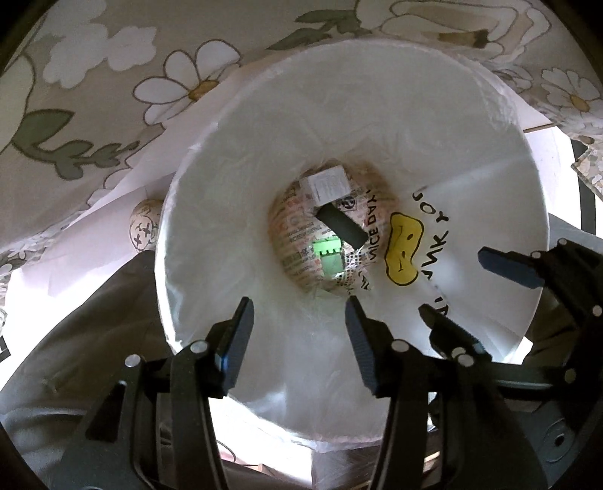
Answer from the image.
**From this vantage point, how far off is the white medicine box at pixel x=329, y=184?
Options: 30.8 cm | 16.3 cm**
30.8 cm

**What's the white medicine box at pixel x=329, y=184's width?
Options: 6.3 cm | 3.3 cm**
6.3 cm

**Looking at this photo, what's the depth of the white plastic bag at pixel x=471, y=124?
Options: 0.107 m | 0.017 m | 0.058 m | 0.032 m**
0.107 m

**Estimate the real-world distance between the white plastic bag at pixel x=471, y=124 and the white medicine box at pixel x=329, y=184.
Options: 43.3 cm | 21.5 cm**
21.5 cm

